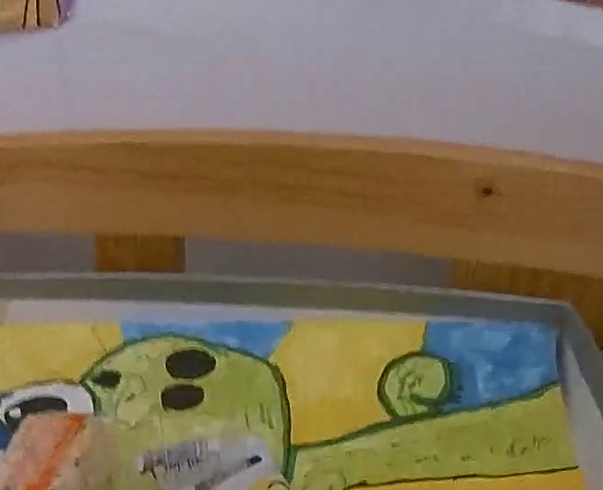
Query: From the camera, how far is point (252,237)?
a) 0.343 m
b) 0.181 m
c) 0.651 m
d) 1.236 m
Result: a) 0.343 m
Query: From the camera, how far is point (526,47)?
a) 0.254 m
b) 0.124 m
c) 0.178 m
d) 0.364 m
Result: d) 0.364 m
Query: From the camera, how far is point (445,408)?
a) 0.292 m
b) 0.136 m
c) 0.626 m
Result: a) 0.292 m
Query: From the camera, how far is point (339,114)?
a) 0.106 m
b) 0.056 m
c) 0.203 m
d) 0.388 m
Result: d) 0.388 m
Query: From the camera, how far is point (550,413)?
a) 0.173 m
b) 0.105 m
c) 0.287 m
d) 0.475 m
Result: c) 0.287 m
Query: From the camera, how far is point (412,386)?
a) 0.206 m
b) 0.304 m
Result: b) 0.304 m
